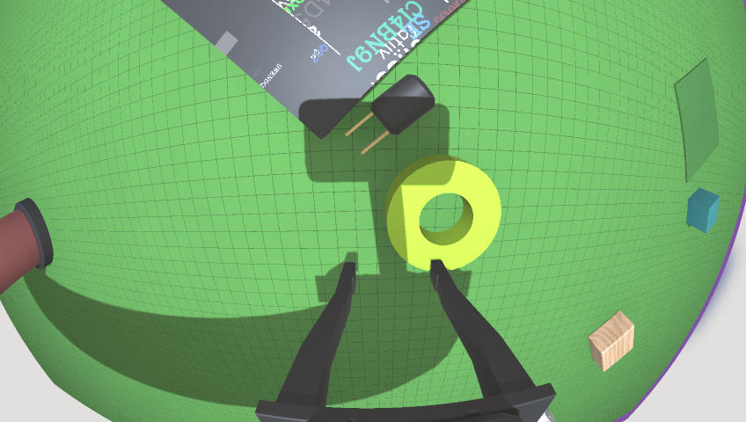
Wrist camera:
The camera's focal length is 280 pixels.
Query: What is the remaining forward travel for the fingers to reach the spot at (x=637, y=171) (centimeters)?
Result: Still 2.5 cm.
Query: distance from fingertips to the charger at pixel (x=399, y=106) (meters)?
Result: 0.090 m in a straight line.
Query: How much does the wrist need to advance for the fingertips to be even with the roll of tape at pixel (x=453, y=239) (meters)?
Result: 0.007 m forward.
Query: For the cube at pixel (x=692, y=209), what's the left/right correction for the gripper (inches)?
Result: Roughly 13.6 in right for the cube at pixel (x=692, y=209).
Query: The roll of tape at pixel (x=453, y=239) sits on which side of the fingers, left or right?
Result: Right, I think.
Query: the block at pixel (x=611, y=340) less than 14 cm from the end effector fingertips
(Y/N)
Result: N
